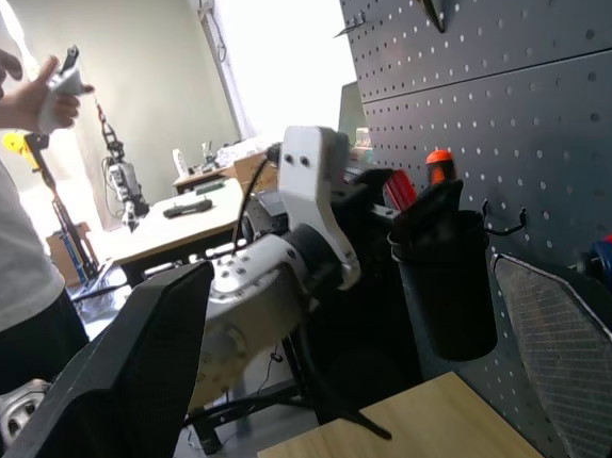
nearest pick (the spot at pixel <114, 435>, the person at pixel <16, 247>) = The spot at pixel <114, 435>.
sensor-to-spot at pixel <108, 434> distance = 62 millimetres.
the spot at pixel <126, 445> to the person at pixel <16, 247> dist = 890 millimetres.
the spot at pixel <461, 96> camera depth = 406 millimetres.
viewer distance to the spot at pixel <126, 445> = 65 millimetres.
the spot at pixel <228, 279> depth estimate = 253 millimetres.
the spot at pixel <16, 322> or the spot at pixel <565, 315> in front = The spot at pixel <565, 315>.
